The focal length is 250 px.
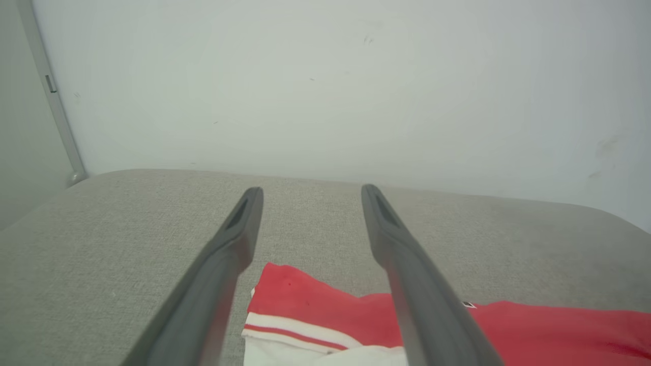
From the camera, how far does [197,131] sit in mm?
585

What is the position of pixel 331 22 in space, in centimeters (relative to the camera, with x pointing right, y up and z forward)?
(1.4, 30.6, 49.4)

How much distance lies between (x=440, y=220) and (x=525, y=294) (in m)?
0.140

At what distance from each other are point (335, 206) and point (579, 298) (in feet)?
1.042

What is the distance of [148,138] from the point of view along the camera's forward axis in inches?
23.28

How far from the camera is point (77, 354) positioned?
0.571 ft

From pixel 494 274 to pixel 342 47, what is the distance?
0.474 m

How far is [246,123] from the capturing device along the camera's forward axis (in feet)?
1.895

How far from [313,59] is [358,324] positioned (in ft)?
1.596

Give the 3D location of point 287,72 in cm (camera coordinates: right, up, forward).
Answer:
(-7.9, 21.9, 53.2)

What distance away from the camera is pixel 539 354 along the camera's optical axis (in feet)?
0.692

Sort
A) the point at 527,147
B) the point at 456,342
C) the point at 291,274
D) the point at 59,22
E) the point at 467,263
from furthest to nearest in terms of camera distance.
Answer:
the point at 527,147 > the point at 59,22 > the point at 467,263 > the point at 291,274 > the point at 456,342

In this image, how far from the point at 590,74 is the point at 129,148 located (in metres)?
1.129

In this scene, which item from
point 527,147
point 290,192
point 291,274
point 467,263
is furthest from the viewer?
point 527,147

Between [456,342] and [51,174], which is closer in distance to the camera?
[456,342]

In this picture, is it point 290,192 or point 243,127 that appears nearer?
point 290,192

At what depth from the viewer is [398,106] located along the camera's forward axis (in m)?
0.570

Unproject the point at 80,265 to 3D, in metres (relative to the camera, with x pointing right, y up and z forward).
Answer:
(-0.247, -0.092, 0.242)

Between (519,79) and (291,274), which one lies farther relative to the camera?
(519,79)

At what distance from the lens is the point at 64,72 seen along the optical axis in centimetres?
51.2

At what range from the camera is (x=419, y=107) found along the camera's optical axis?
57.4 centimetres

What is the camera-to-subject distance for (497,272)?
297 mm

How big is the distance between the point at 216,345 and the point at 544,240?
18.95 inches
